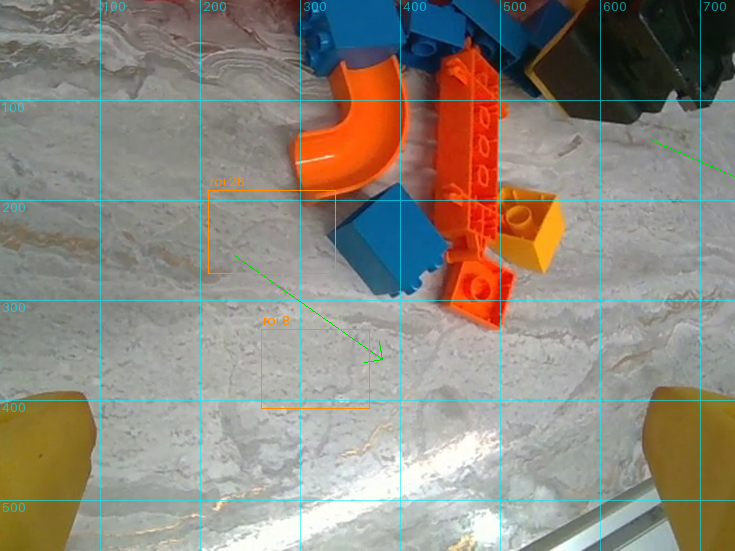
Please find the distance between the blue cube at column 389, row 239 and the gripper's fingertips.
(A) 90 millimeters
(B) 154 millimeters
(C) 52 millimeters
(B) 154 millimeters
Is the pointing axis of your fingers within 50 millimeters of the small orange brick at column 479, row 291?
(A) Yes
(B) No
(B) No
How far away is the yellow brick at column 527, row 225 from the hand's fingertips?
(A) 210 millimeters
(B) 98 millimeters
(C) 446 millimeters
(A) 210 millimeters
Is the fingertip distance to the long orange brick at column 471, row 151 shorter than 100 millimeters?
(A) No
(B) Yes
(A) No
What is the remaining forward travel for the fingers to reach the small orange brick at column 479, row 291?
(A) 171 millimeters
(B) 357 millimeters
(A) 171 millimeters
